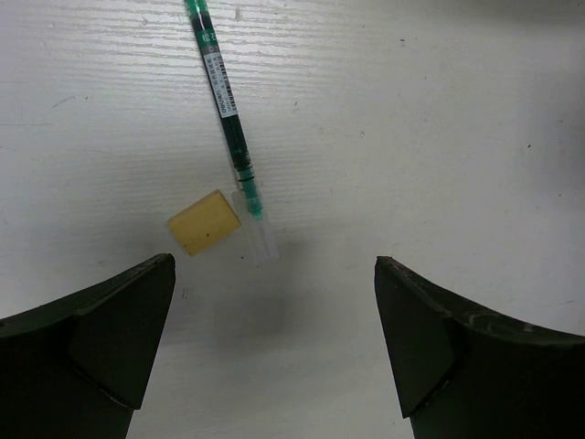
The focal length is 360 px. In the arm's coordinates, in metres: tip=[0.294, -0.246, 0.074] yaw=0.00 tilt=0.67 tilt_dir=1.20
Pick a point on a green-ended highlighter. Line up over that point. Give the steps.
Green-ended highlighter: pixel (250, 209)
Spot straight below the gripper: (248, 226)
Error right in the image ≈ 0.000 m
Error up in the image ≈ 0.011 m
Image right, in the arm's axes = (cos(yaw), sin(yaw)) = (cos(0.00), sin(0.00)) = (1.000, 0.000)
Image up, in the arm's axes = (-sin(yaw), cos(yaw)) = (0.000, 1.000)
Move = error right × image right + error up × image up = 0.000 × (1.000, 0.000) + 0.011 × (0.000, 1.000) = (0.000, 0.011) m
Goal = tip + move = (0.294, -0.246) + (0.000, 0.011) = (0.294, -0.235) m
Distance to move = √(0.000² + 0.011²) = 0.011 m
Lined up before the move (within 0.02 m)? 0.011 < 0.02, so yes
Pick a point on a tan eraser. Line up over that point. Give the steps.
Tan eraser: pixel (210, 219)
Spot straight below the gripper: (248, 226)
Error right in the image ≈ -0.022 m
Error up in the image ≈ 0.007 m
Image right, in the arm's axes = (cos(yaw), sin(yaw)) = (cos(0.00), sin(0.00)) = (1.000, 0.000)
Image up, in the arm's axes = (-sin(yaw), cos(yaw)) = (0.000, 1.000)
Move = error right × image right + error up × image up = -0.022 × (1.000, 0.000) + 0.007 × (0.000, 1.000) = (-0.022, 0.007) m
Goal = tip + move = (0.294, -0.246) + (-0.022, 0.007) = (0.272, -0.239) m
Distance to move = √((-0.022)² + 0.007²) = 0.023 m
Lined up before the move (within 0.02 m)? 0.023 ≥ 0.02, so no
